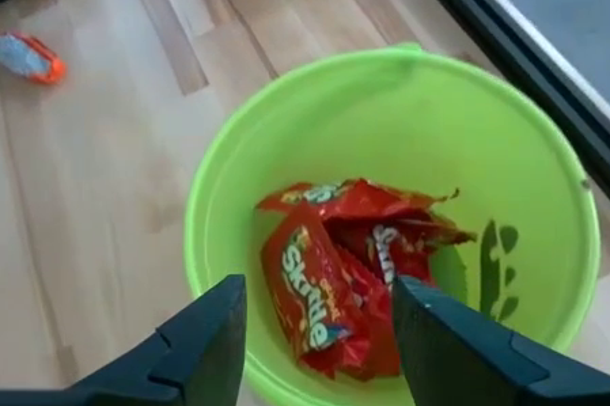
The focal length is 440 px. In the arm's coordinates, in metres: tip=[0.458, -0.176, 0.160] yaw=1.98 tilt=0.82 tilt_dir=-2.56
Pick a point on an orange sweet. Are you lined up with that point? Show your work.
Orange sweet: pixel (23, 56)
Spot straight below the gripper: (350, 356)
Error right in the picture ≈ -0.251 m
Error up in the picture ≈ 0.249 m
Picture right, in the arm's axes = (cos(yaw), sin(yaw)) = (cos(1.98), sin(1.98)) = (-0.398, 0.917)
Picture up, in the arm's axes = (-sin(yaw), cos(yaw)) = (-0.917, -0.398)
Move = error right * picture right + error up * picture up = -0.251 * (-0.398, 0.917) + 0.249 * (-0.917, -0.398) = (-0.128, -0.329) m
Goal = tip + move = (0.458, -0.176) + (-0.128, -0.329) = (0.330, -0.505) m
Length of the move = sqrt((-0.128)^2 + (-0.329)^2) = 0.353 m
Lined up (within 0.02 m)? 0.353 >= 0.02, so no
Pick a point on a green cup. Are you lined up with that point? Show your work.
Green cup: pixel (250, 160)
Spot straight below the gripper: (350, 356)
Error right in the picture ≈ -0.038 m
Error up in the picture ≈ 0.083 m
Picture right, in the arm's axes = (cos(yaw), sin(yaw)) = (cos(1.98), sin(1.98)) = (-0.398, 0.917)
Picture up, in the arm's axes = (-sin(yaw), cos(yaw)) = (-0.917, -0.398)
Move = error right * picture right + error up * picture up = -0.038 * (-0.398, 0.917) + 0.083 * (-0.917, -0.398) = (-0.061, -0.068) m
Goal = tip + move = (0.458, -0.176) + (-0.061, -0.068) = (0.397, -0.244) m
Length of the move = sqrt((-0.061)^2 + (-0.068)^2) = 0.091 m
Lined up (within 0.02 m)? 0.091 >= 0.02, so no
